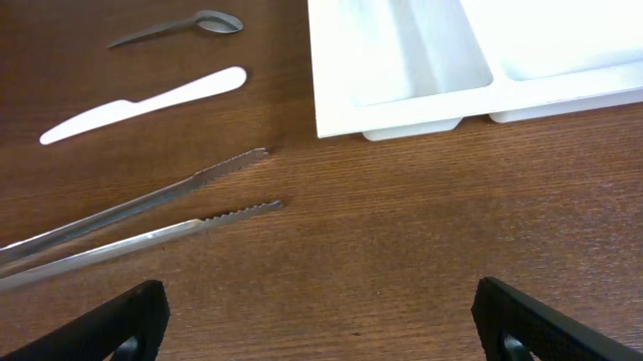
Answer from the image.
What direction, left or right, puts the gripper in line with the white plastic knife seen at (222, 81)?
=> Left.
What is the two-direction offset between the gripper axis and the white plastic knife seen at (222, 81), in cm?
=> 7.9cm to the left, 3.0cm up.
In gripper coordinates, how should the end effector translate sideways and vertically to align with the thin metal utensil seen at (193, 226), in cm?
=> 8.0cm to the left, 4.2cm down.
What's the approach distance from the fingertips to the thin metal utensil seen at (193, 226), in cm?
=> 9.9cm.
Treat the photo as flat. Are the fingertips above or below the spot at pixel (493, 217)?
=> Below.
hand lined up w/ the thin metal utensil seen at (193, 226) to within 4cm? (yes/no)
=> No.
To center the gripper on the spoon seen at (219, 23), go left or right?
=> Left.
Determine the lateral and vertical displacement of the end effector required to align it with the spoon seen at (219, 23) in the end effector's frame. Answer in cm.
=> 9.2cm to the left, 7.2cm up.
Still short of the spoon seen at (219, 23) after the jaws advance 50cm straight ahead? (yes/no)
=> No.
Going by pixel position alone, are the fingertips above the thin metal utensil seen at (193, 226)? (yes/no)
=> No.
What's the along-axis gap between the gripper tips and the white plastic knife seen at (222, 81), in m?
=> 0.193m.
